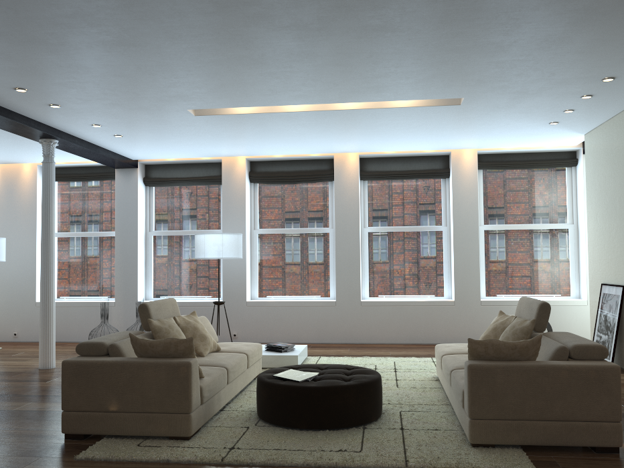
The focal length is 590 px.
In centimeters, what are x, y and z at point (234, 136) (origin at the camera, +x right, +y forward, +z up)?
(-104, 802, 131)

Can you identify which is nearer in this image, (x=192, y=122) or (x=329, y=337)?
(x=192, y=122)

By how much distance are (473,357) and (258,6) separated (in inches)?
112

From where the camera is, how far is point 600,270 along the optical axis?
7.60m

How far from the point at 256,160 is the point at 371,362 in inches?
160

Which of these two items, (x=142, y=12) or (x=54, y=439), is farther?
(x=54, y=439)

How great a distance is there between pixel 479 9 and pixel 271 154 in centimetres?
560

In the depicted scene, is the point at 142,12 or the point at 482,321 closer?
the point at 142,12

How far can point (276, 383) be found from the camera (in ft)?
15.2

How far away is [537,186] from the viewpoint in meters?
9.48

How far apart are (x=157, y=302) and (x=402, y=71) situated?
123 inches

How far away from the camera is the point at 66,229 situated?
34.1ft

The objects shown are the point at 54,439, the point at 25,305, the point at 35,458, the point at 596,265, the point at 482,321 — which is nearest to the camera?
the point at 35,458

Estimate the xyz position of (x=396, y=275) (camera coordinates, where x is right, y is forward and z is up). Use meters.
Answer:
(1.38, 9.64, -0.67)

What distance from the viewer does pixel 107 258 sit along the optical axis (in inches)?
403

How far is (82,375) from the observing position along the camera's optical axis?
4.38 m

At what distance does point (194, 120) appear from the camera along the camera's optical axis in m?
7.09

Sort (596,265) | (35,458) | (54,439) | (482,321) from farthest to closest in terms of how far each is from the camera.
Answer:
(482,321)
(596,265)
(54,439)
(35,458)

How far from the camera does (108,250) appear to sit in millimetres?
10245

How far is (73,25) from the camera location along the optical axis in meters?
4.23

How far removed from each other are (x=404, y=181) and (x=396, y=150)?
2.42 ft

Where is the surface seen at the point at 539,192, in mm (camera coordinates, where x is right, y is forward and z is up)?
(3637, 9476, 662)

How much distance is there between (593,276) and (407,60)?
455 centimetres
